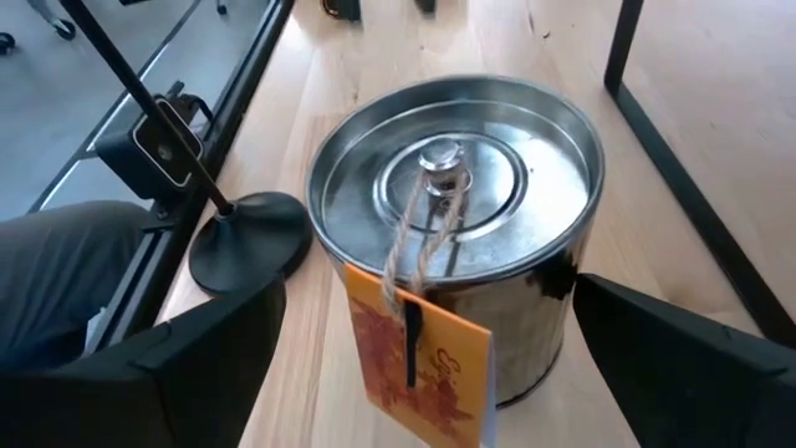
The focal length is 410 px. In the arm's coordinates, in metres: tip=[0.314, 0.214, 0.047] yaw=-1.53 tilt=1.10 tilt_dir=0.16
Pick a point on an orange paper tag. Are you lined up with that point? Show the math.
Orange paper tag: at (422, 366)
Going straight down, the gripper lands at: (435, 290)
Offset right in the image ≈ -0.002 m
Offset up in the image ≈ -0.025 m
Image right, in the arm's axes = (cos(yaw), sin(yaw)) = (cos(-1.53), sin(-1.53)) = (0.041, -0.999)
Image up, in the arm's axes = (-sin(yaw), cos(yaw)) = (0.999, 0.041)
Move = offset right × image right + offset up × image up = -0.002 × (0.041, -0.999) + (-0.025) × (0.999, 0.041) = (-0.025, 0.001) m
New position = tip + move = (0.314, 0.214) + (-0.025, 0.001) = (0.289, 0.215) m
Distance to move = √((-0.025)² + 0.001²) = 0.025 m
Lined up (within 0.02 m)? 0.025 ≥ 0.02, so no
